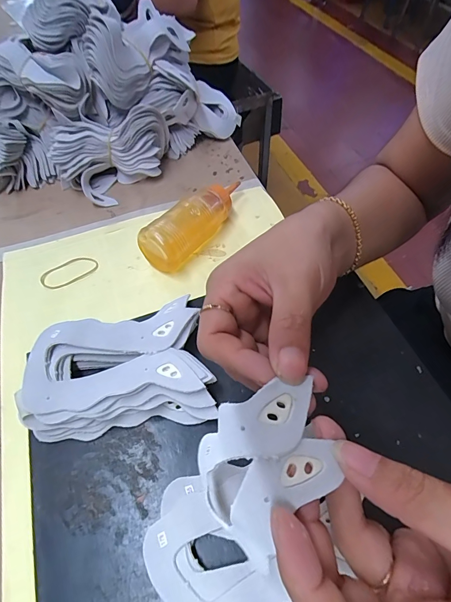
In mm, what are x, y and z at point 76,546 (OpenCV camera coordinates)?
(-94, 155, 221)

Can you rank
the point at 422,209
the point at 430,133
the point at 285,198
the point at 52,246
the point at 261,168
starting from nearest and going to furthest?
the point at 430,133 → the point at 422,209 → the point at 52,246 → the point at 261,168 → the point at 285,198

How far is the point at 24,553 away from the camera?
22.5 centimetres

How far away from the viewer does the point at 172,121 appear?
45.6 cm

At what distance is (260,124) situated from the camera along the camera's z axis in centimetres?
117.4

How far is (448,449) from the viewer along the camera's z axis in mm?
247

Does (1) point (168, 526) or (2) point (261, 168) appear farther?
(2) point (261, 168)

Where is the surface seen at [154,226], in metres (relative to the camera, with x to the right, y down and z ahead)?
(-0.070, -0.074, 0.347)

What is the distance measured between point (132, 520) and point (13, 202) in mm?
402

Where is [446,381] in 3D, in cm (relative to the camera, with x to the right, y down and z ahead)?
(20.7, 7.5, 32.8)

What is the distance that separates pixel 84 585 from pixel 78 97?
465mm

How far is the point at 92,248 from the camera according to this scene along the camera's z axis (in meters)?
0.393

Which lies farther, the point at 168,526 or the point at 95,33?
the point at 95,33

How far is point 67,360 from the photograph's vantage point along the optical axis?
0.272 metres

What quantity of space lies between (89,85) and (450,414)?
20.08 inches

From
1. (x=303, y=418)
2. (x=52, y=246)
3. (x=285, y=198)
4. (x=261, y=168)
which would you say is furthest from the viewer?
(x=285, y=198)

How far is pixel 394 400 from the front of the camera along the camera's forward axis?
26.7cm

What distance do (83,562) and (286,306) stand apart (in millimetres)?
202

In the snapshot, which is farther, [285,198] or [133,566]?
[285,198]

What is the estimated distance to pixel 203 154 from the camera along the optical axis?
0.488 metres

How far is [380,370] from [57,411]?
0.245 meters

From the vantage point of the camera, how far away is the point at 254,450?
5.55 inches

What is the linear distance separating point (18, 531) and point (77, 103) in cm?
42.7
